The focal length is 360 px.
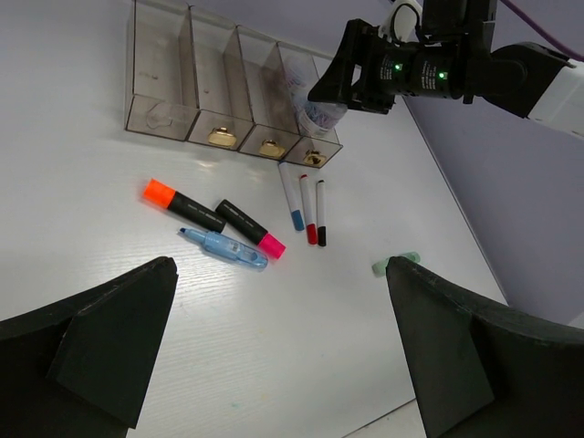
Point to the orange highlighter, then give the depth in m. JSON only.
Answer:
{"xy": [183, 206], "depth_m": 0.431}

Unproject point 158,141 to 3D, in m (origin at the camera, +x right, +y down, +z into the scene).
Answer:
(-0.180, -0.109, 0.471)

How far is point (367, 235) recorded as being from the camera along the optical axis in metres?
0.608

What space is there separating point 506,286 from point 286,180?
1.926 feet

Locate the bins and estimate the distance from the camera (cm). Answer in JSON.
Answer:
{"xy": [162, 118], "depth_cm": 44.1}

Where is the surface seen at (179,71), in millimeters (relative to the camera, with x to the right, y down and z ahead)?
(-179, -237, 551)

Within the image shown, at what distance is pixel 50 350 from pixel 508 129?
36.01 inches

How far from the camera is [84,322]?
0.087m

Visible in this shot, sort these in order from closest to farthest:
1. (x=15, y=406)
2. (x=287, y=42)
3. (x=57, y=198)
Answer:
(x=15, y=406), (x=57, y=198), (x=287, y=42)

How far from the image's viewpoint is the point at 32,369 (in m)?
0.070

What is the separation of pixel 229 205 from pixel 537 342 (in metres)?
0.431

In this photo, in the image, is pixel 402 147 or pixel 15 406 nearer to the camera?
pixel 15 406

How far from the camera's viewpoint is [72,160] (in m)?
0.400

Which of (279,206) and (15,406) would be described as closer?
(15,406)

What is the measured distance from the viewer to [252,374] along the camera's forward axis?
39.8cm

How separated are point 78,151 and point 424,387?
437 mm

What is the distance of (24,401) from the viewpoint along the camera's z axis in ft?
0.224

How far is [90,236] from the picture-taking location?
37.4cm

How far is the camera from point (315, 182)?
0.599 m
